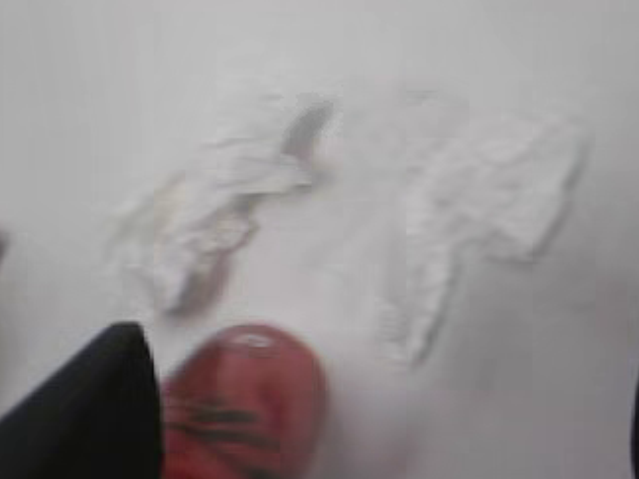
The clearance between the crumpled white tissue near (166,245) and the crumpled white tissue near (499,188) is 32mm.
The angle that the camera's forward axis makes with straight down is 10°.
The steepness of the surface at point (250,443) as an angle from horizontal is 90°.
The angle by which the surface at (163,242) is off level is 30°.
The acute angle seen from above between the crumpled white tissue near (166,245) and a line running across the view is 45°.
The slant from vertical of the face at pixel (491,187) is 37°.
